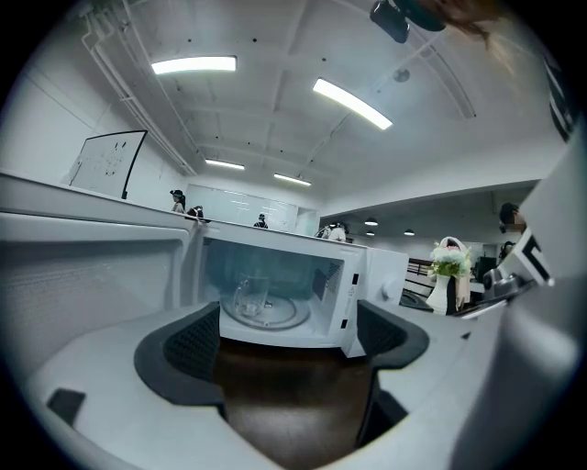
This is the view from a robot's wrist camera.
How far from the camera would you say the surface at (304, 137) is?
Looks like 3.46 m.
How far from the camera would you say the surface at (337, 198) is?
Looks like 4.90 m.
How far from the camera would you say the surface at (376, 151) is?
Looks like 3.16 m.
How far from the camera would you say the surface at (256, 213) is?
Looks like 5.11 m.
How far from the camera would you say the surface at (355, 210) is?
Looks like 4.08 m.
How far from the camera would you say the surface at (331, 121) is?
Looks like 2.72 m.
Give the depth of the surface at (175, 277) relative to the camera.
Looks like 0.18 m.
